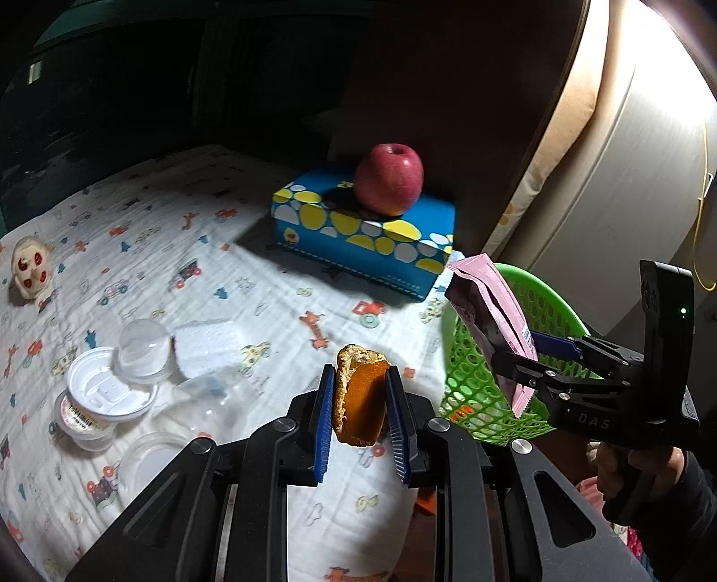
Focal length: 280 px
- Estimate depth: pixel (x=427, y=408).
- About 9.1 cm
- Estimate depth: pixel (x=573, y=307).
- About 60.4 cm
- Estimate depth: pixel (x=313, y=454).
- About 7.0 cm
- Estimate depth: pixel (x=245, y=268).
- About 32.6 cm
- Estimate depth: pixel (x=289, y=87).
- About 47.3 cm
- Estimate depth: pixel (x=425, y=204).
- About 35.8 cm
